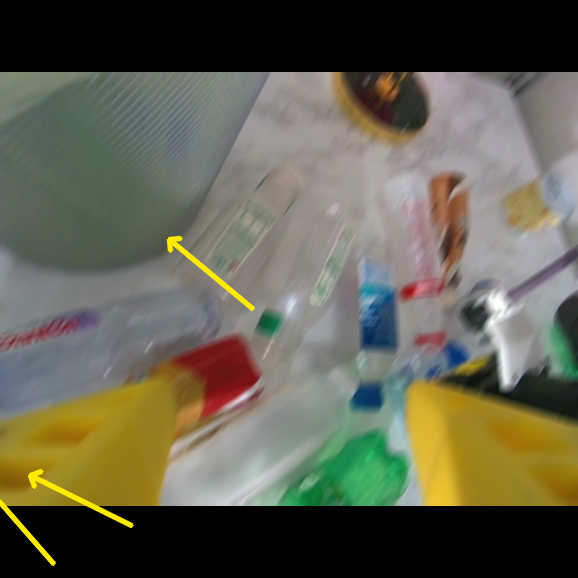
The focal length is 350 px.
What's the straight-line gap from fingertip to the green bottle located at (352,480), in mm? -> 237 millimeters
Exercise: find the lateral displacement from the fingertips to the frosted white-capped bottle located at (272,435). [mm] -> left 16 millimeters
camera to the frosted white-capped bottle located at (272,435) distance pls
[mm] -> 283 millimeters
